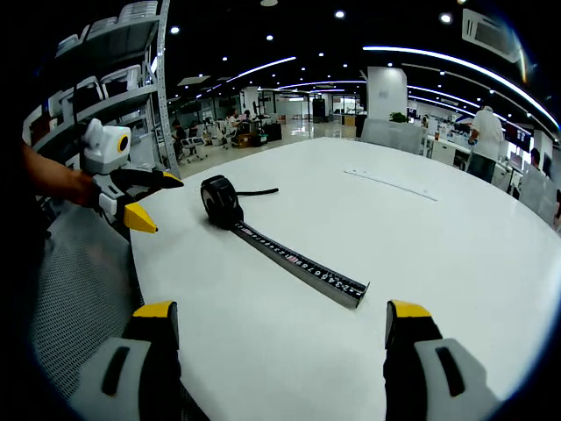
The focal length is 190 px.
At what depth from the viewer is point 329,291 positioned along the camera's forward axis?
19.7cm

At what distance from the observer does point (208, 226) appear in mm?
332

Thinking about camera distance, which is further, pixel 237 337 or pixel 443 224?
pixel 443 224

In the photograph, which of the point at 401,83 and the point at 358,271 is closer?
the point at 358,271

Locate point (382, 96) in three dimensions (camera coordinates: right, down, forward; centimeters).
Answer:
(295.5, -361.7, 410.4)

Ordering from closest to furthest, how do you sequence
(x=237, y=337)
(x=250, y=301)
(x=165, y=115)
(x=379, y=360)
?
(x=379, y=360)
(x=237, y=337)
(x=250, y=301)
(x=165, y=115)

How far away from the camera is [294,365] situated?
131 millimetres

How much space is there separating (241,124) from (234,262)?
5.409 m

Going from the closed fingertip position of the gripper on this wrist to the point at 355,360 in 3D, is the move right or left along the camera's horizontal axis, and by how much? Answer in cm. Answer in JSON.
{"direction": "right", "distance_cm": 6.4}

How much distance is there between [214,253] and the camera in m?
0.271

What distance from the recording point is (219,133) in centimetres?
486.5

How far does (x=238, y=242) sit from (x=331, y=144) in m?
0.836

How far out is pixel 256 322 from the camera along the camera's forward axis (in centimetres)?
17.4

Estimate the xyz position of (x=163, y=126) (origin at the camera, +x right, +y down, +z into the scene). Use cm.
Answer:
(-68.4, -51.1, 79.8)

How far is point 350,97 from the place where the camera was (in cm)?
522.7

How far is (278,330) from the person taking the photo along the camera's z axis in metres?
0.165

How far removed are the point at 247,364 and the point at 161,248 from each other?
253 millimetres

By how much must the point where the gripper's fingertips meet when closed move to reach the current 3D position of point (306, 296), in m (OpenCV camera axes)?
(0.022, 0.030, 0.075)

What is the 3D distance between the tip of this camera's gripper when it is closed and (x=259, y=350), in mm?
77

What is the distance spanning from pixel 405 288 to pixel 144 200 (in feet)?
2.295

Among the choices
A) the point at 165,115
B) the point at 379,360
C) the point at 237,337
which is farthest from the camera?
the point at 165,115

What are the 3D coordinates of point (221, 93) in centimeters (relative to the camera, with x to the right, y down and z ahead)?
(-218.4, -430.2, 516.0)

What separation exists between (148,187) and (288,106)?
635.4cm

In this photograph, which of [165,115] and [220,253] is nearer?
[220,253]

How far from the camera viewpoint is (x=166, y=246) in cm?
28.5

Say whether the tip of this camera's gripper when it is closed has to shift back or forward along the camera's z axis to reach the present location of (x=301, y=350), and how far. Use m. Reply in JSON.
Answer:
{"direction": "forward", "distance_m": 0.019}

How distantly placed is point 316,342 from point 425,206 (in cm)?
39.0
